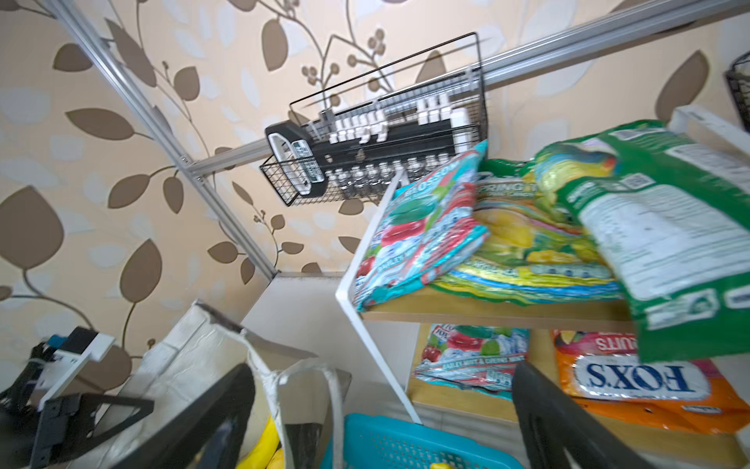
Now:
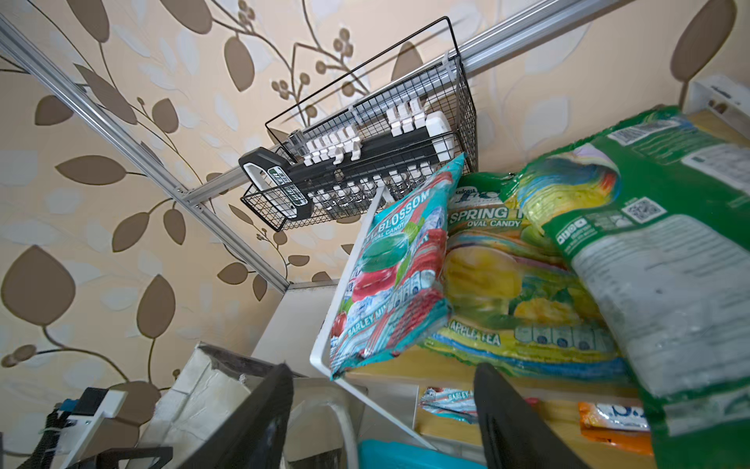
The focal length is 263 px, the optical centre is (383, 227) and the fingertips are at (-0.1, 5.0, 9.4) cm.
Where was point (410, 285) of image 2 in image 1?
[448, 218]
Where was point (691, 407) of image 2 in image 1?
[667, 306]
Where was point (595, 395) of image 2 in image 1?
[591, 321]
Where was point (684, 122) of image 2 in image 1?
[668, 130]
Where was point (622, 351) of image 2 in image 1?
[617, 273]
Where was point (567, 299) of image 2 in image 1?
[571, 251]
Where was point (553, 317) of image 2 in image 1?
[560, 261]
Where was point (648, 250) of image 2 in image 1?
[640, 203]
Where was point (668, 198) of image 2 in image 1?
[656, 174]
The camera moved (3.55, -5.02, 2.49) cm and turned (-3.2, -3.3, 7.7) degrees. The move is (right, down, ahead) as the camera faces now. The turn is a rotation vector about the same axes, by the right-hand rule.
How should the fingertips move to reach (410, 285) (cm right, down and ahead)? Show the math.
Same point in image 1: (448, 218)
Lens distortion: small
With the camera's turn undone = (448, 218) rotated by (3.2, 3.3, -7.7) degrees = (462, 193)
Parallax in y = 193 - 285 = -92 px
Pixels from centre = 193 - 227 = -34 px
Depth = (focal length * move down - pixels from centre * move ahead) / parallax = (263 * (-5.02) - (-34) * 2.49) / (-92) = (-1320.26 - (-84.66)) / (-92) = -1235.6 / (-92) = 13.4 cm
Right of the camera ~ 1.4 cm
Down from the camera ~ 2.8 cm
Offset = (right, down, depth) - fingertips = (1.4, 2.8, 13.4) - (-0.1, 5.0, 9.4) = (1.5, -2.2, 4.0) cm
Between the fingers? no
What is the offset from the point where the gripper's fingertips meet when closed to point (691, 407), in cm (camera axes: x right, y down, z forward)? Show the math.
Same point in image 1: (667, 306)
Lens distortion: small
With the camera's turn undone = (667, 306) rotated by (3.2, 3.3, -7.7) degrees = (706, 253)
Parallax in y = 253 - 407 = -154 px
Pixels from centre = 253 - 227 = 26 px
Depth = (focal length * move down - pixels from centre * move ahead) / parallax = (263 * (-5.02) - 26 * 2.49) / (-154) = (-1320.26 - 64.74) / (-154) = -1385 / (-154) = 9.0 cm
Right of the camera ~ 10.5 cm
Down from the camera ~ 5.8 cm
Offset = (right, down, depth) - fingertips = (10.5, 5.8, 9.0) - (-0.1, 5.0, 9.4) = (10.6, 0.8, -0.4) cm
Between the fingers? no
